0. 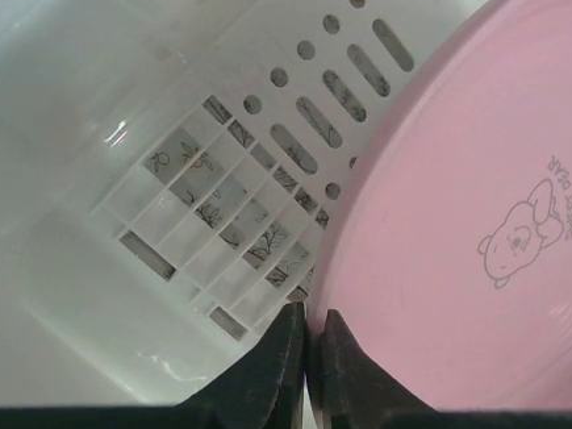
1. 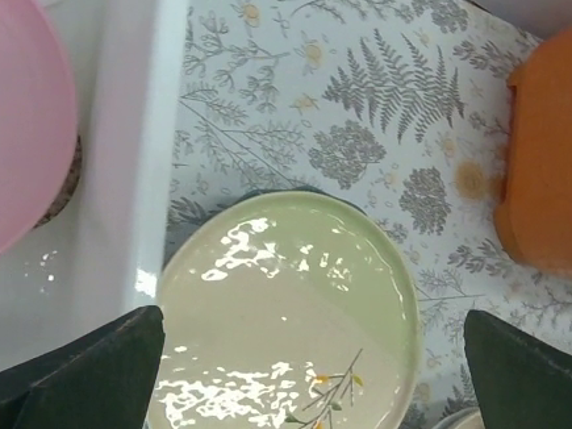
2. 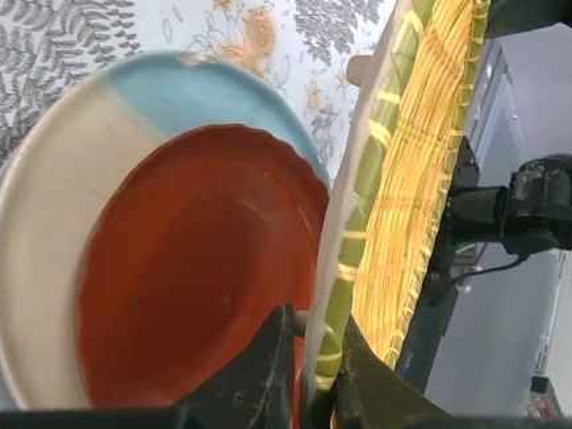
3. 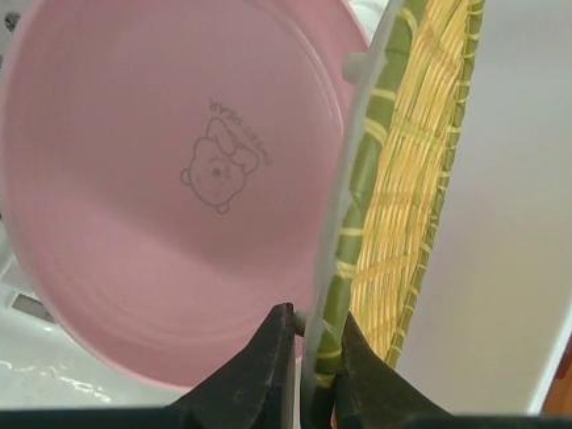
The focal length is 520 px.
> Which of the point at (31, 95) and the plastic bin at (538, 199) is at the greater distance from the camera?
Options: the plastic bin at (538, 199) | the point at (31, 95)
the plastic bin at (538, 199)
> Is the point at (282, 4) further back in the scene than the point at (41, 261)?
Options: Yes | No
Yes
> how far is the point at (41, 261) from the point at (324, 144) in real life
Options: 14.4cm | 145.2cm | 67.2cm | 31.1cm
14.4cm
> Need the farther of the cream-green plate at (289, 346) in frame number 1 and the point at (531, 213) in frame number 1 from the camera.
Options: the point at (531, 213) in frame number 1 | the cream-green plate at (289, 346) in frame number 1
the point at (531, 213) in frame number 1
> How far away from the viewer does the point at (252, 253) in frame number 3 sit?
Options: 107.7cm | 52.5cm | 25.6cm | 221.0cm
25.6cm
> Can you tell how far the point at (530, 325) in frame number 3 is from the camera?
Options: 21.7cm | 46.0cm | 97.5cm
21.7cm
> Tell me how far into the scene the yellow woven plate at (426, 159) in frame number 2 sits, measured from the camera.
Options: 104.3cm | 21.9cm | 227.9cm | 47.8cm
21.9cm
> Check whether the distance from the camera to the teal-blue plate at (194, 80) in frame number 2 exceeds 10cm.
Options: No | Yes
Yes
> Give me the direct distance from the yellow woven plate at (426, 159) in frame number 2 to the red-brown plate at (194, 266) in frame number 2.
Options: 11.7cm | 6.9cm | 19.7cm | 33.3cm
11.7cm
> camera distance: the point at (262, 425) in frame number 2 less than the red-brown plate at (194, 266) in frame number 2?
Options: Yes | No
Yes
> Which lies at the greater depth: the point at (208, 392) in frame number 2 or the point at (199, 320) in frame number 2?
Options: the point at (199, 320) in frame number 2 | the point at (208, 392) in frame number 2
the point at (199, 320) in frame number 2
